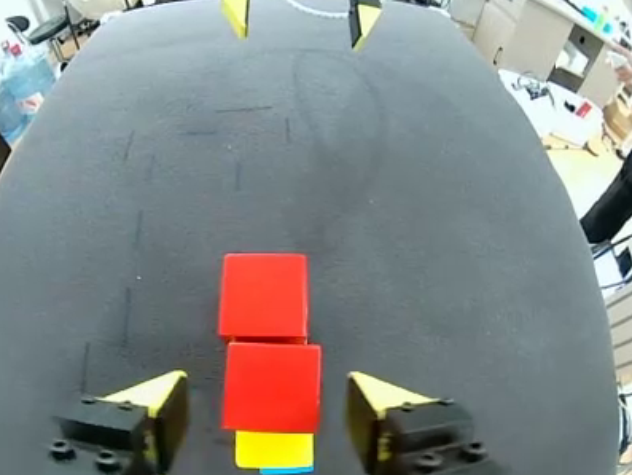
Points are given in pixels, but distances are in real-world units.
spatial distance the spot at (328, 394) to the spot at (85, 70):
52.3 cm
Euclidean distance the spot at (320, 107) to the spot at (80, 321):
30.7 cm
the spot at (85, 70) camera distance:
36.7 cm
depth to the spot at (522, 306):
25.2 cm
